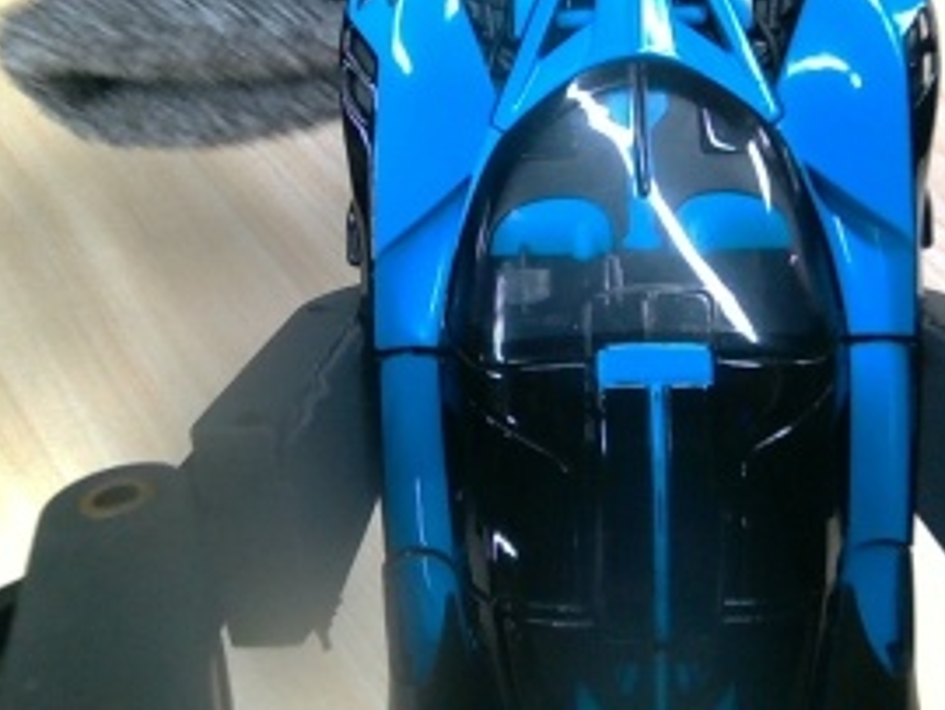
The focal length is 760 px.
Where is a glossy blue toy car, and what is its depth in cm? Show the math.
Location: (642, 54)
Edges: (365, 290), (918, 290)
Apparent size = 918 - 365 = 553 px
Physical size ≈ 5.5 cm
Distance from the camera = focal length * physical size / apparent size = 760 * 5.5 / 553 = 7.6 cm
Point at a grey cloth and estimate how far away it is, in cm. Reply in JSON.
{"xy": [169, 47], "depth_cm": 13.2}
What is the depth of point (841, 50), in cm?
7.4
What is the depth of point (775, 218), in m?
0.073
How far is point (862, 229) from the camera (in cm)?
7.4
